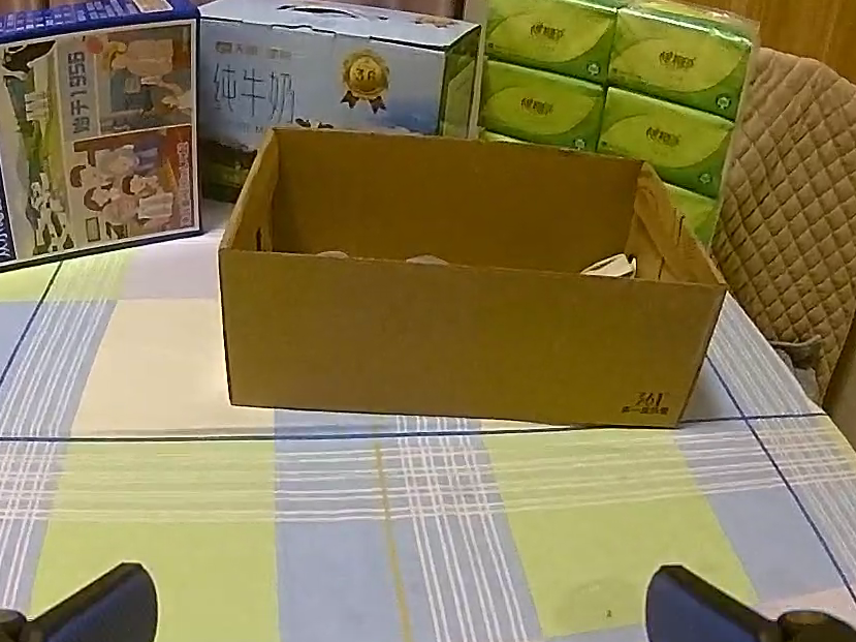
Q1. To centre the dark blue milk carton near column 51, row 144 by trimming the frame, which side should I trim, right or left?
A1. Right

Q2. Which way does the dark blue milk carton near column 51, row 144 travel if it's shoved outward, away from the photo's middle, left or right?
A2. Left

